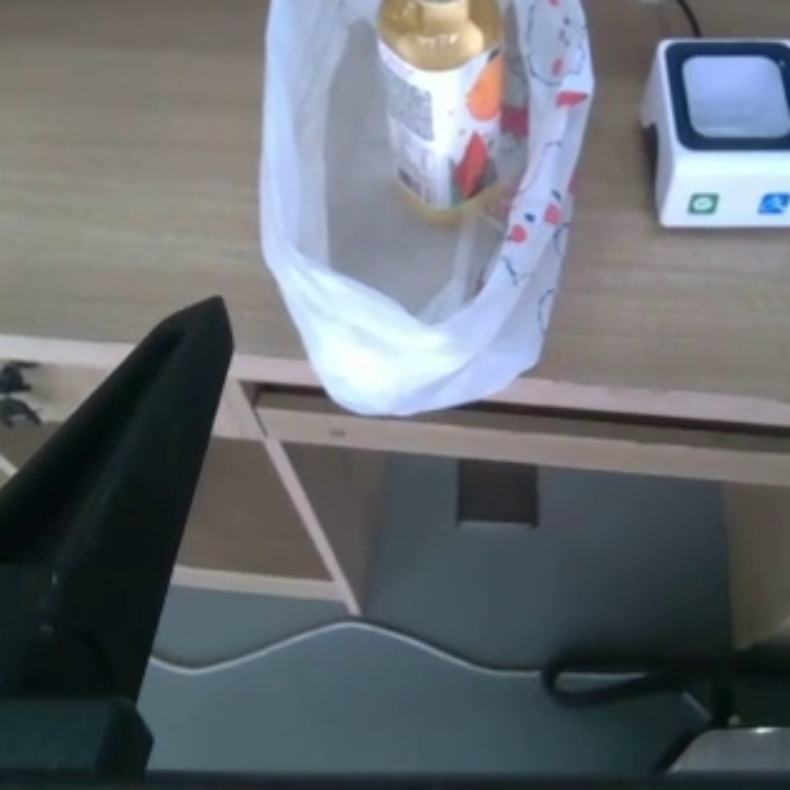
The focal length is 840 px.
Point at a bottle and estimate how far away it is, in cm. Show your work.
Pixel: (443, 66)
Edges: (383, 72), (502, 66)
Span in the image = √((502 - 383)² + (72 - 66)²) = 119 px
Real span ≈ 6.5 cm
Distance = focal length · real span / span in the image = 840 · 6.5 / 119 = 45.9 cm
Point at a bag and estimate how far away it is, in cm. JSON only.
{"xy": [431, 348], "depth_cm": 40.8}
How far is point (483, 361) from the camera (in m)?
0.43
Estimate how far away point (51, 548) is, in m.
0.09
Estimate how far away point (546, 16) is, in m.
0.52
